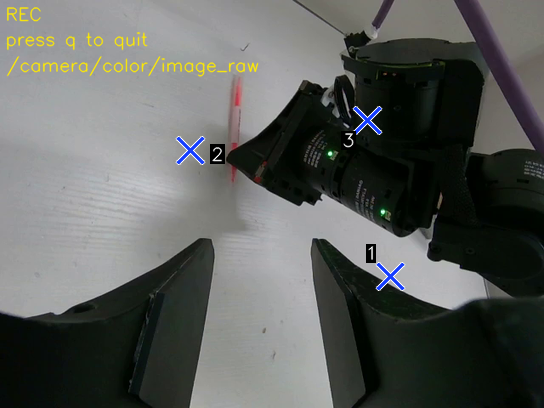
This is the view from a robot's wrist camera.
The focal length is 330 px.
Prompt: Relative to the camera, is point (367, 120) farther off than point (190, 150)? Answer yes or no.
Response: no

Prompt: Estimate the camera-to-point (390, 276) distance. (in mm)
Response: about 491 mm

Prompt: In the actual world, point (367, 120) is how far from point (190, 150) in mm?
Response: about 201 mm

